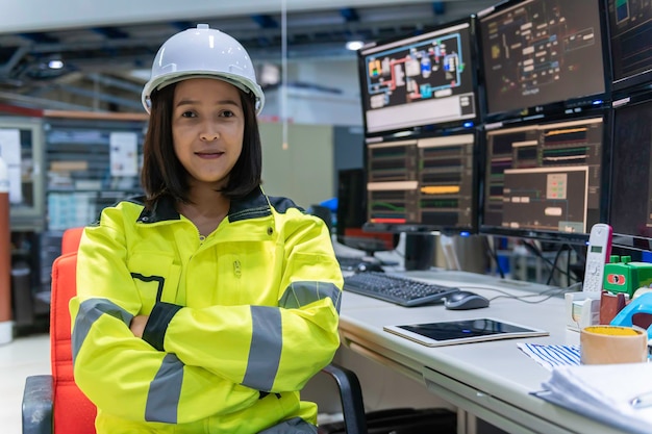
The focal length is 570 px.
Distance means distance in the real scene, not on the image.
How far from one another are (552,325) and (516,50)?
97 centimetres

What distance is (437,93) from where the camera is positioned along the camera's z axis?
217 centimetres

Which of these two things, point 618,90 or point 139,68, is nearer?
point 618,90

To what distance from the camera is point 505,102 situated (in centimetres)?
196

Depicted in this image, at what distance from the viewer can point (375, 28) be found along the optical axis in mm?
4859

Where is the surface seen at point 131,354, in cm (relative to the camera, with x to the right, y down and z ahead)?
(-36, 26, 107)

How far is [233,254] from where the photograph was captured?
127 cm

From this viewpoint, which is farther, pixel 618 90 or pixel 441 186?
pixel 441 186

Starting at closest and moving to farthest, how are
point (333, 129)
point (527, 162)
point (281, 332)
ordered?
1. point (281, 332)
2. point (527, 162)
3. point (333, 129)

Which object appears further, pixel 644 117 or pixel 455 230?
pixel 455 230

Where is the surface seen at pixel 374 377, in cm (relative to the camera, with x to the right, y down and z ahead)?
(22, 73, 262)

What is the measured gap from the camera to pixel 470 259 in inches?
99.5

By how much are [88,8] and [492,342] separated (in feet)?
14.4

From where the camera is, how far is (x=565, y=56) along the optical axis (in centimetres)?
172

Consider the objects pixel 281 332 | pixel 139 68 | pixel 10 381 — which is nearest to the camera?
pixel 281 332

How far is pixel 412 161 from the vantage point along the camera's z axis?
228 centimetres

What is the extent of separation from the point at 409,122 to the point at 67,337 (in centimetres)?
147

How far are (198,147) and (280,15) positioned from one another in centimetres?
386

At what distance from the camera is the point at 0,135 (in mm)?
4711

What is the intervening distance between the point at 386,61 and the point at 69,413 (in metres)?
1.70

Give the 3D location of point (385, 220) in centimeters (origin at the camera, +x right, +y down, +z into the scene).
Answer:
(25, 1, 239)

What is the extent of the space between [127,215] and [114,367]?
356 millimetres

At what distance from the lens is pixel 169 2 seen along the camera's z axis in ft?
14.3
